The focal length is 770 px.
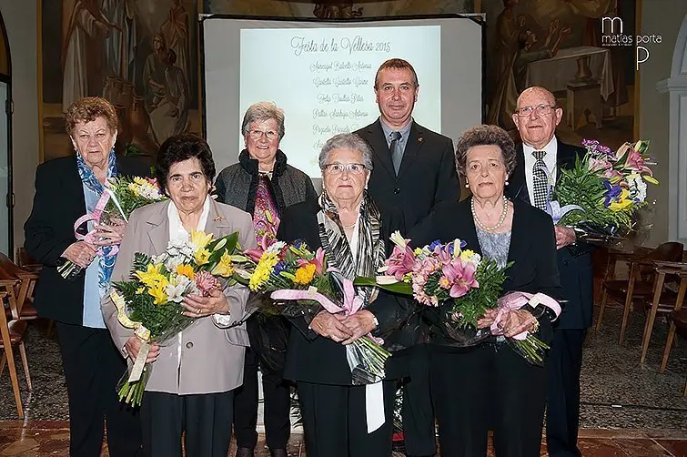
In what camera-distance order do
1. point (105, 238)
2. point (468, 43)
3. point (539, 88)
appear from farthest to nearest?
point (468, 43) > point (539, 88) > point (105, 238)

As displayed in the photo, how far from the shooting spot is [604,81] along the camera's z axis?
1115 centimetres

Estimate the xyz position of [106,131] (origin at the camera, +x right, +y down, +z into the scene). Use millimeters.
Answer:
(-1068, -437, 3461)

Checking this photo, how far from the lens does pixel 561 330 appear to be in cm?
389

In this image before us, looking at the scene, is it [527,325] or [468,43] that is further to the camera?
[468,43]

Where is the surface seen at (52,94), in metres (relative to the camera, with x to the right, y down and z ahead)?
(-4.05, -1.87, 10.66)

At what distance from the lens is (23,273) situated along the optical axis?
710 cm

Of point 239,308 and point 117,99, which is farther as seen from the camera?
point 117,99

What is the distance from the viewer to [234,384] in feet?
9.81

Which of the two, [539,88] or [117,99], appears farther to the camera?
[117,99]

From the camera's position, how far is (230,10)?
11375 mm

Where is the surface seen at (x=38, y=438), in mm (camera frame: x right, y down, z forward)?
(-1931, 1328, 4855)

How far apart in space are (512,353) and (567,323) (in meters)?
0.99

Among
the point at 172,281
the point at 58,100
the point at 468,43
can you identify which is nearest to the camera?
the point at 172,281

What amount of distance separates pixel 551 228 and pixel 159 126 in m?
9.52

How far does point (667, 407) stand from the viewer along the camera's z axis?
5691mm

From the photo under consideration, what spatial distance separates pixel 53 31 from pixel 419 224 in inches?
358

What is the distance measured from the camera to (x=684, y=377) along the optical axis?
265 inches

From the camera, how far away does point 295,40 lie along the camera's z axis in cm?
877

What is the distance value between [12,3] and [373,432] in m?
9.31

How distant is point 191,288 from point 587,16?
10091mm

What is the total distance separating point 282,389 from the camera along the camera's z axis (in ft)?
13.1

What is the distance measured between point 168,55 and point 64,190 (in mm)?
8723
